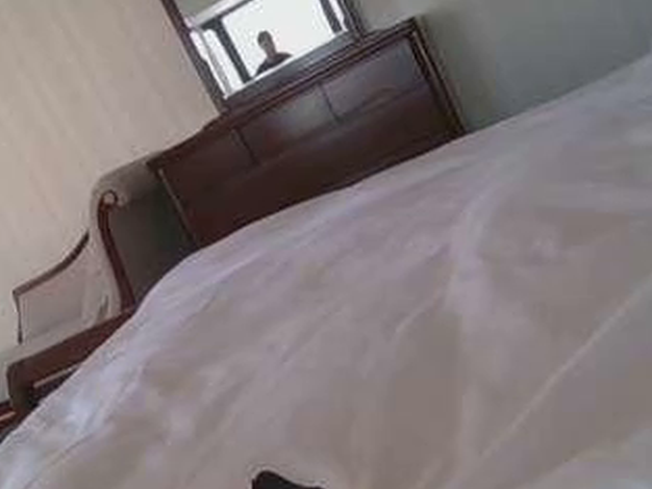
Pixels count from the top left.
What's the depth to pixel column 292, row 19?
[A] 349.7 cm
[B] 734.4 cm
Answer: A
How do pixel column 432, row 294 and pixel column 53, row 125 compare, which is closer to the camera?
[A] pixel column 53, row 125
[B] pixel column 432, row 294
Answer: B
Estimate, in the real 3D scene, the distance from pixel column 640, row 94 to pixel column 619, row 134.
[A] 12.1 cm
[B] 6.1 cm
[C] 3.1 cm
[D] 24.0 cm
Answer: D
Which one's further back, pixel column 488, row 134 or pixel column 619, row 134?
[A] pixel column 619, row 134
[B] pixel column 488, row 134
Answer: B
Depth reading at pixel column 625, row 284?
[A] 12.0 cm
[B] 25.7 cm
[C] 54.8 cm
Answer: C
